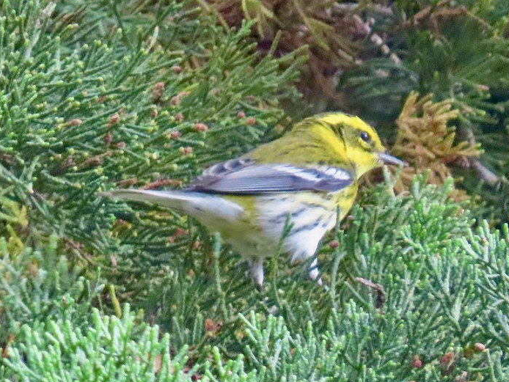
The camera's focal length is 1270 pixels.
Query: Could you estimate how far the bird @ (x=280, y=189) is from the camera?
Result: 18.8 inches
